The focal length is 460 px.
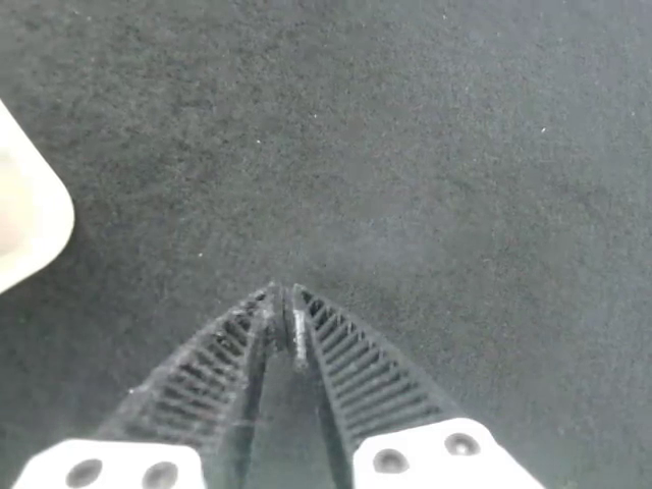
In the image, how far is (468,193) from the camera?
175 mm

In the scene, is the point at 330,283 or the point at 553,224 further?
the point at 553,224

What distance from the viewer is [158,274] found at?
14.6 centimetres

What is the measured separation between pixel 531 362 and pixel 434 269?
4.9cm

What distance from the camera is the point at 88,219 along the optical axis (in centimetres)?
14.4

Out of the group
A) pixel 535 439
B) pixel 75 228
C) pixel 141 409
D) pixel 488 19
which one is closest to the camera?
pixel 141 409

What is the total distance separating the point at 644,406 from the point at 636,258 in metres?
0.057

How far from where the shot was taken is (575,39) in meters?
0.199

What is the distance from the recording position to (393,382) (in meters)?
0.096

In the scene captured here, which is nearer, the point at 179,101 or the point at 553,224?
the point at 179,101

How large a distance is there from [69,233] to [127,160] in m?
0.029

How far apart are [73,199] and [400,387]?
0.113m

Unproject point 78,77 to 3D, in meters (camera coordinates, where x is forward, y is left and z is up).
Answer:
(0.151, 0.078, 0.052)

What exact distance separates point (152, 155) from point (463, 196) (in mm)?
111

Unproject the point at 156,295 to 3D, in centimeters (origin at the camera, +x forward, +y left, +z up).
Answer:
(14.5, 5.1, -1.8)

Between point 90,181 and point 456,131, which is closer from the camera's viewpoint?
point 90,181

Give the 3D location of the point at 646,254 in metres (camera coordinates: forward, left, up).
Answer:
(0.187, -0.132, -0.007)

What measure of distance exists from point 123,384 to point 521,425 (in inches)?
5.25

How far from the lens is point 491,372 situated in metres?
0.165

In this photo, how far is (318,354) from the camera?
0.105m

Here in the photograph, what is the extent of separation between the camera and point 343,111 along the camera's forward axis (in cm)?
16.9

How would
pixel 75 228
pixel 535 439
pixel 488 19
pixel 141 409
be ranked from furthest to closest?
pixel 488 19, pixel 535 439, pixel 75 228, pixel 141 409

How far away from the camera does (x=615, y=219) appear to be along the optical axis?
0.614ft
